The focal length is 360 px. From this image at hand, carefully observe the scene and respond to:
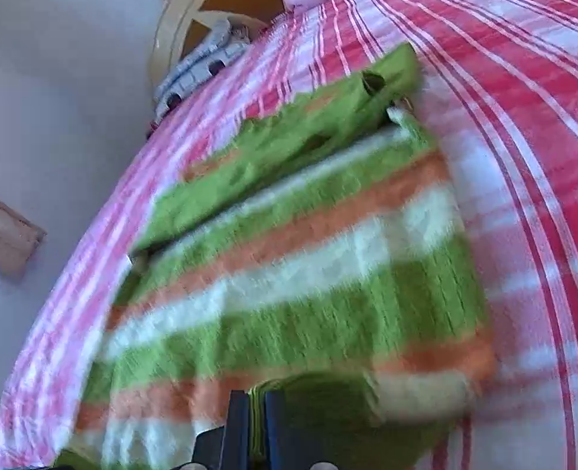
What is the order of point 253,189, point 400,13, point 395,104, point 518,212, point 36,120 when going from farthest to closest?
point 36,120 → point 400,13 → point 253,189 → point 395,104 → point 518,212

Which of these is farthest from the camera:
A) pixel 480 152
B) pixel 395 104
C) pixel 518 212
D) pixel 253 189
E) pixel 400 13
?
pixel 400 13

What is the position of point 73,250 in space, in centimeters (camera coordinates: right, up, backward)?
(-116.6, -4.2, -173.6)

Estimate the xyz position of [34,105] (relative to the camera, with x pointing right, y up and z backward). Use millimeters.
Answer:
(-1593, 942, -1843)

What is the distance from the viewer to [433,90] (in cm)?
29.6

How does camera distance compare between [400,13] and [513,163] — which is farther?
[400,13]

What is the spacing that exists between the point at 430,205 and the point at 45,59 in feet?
8.453

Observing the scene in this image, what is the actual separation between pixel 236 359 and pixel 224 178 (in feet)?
0.826

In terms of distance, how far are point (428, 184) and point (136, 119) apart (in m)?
2.301

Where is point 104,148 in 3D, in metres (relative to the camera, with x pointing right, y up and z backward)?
(-1.215, 0.635, -2.201)

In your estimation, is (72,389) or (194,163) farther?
(194,163)

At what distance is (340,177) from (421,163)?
0.072 meters

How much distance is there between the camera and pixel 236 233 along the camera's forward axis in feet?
1.023

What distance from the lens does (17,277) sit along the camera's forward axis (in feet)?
4.884

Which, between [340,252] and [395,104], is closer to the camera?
[340,252]

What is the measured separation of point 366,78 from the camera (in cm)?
31.4

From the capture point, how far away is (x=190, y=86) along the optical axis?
1578mm

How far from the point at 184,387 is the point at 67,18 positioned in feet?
7.791

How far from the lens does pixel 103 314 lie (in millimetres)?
455

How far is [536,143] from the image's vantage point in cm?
17.5

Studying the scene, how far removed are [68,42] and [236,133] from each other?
203.6 cm

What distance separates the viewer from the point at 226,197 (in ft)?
1.205

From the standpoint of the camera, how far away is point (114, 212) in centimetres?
88.6
